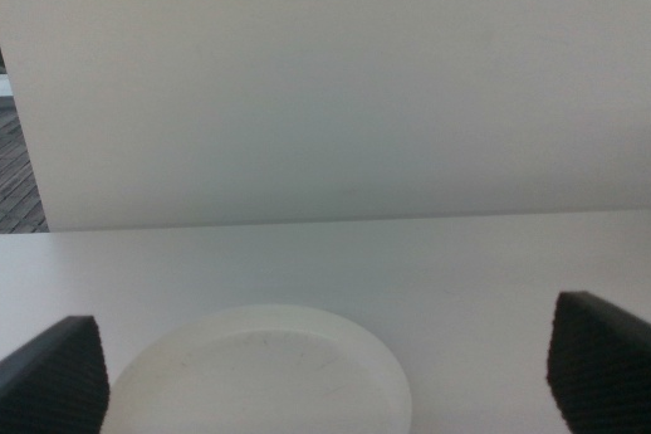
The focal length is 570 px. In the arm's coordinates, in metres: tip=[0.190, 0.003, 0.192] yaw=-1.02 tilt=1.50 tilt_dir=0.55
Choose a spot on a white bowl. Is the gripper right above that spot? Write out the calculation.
White bowl: pixel (259, 371)
Going straight down, the gripper lands: below the picture
Offset right in the picture ~ -0.036 m
Offset up in the picture ~ 0.204 m
Picture right, in the arm's axes = (cos(yaw), sin(yaw)) = (cos(-1.02), sin(-1.02)) = (0.523, -0.852)
Picture up, in the arm's axes = (-sin(yaw), cos(yaw)) = (0.852, 0.523)
Move = offset right * picture right + offset up * picture up = -0.036 * (0.523, -0.852) + 0.204 * (0.852, 0.523) = (0.155, 0.137) m
New position = tip + move = (0.190, 0.003) + (0.155, 0.137) = (0.345, 0.140) m
Length of the move = sqrt(0.155**2 + 0.137**2) = 0.207 m
Lined up (within 0.02 m)? 0.207 >= 0.02, so no
